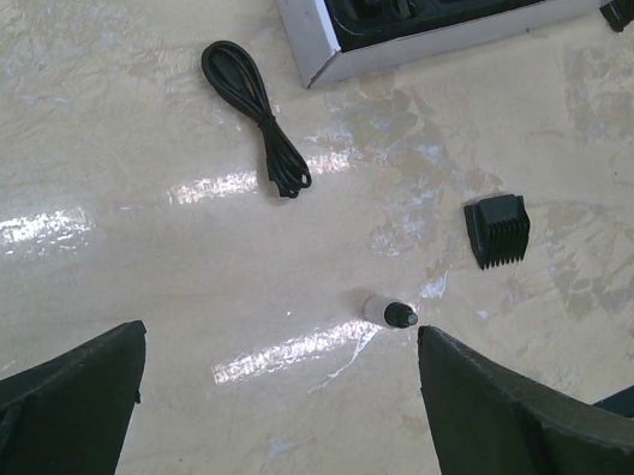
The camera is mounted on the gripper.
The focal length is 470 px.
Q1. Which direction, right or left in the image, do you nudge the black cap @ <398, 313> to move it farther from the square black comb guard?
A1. left

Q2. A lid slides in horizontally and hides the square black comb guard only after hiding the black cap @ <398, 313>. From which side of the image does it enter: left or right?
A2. left

